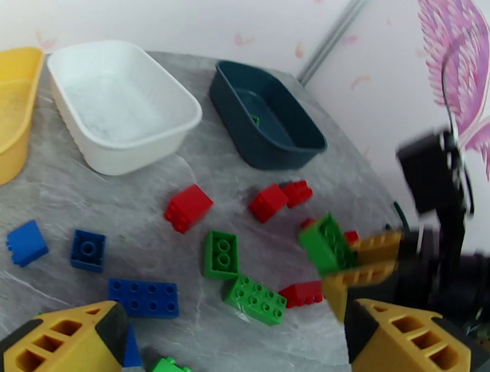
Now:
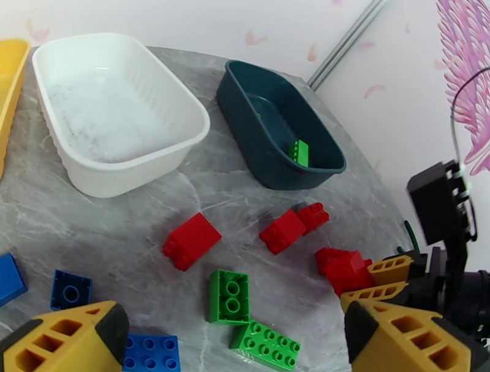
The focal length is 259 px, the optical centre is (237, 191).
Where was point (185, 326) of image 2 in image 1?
[184, 279]
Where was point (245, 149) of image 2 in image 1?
[235, 136]
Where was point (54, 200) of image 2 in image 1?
[73, 179]
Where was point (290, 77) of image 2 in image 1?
[279, 73]
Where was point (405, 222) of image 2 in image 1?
[394, 203]
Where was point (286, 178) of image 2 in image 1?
[271, 158]
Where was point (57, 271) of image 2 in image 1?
[76, 231]
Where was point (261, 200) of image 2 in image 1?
[250, 178]
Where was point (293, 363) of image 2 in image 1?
[280, 314]
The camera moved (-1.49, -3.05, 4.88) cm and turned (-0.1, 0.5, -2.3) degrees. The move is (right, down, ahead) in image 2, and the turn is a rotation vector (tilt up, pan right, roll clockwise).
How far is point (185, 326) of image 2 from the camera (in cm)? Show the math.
Same point in image 1: (184, 279)
Lens distortion: too large to triangulate
Depth ≈ 19.7 cm
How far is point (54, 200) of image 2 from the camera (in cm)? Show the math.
Same point in image 1: (73, 179)
Lens distortion: too large to triangulate
Depth ≈ 19.5 cm
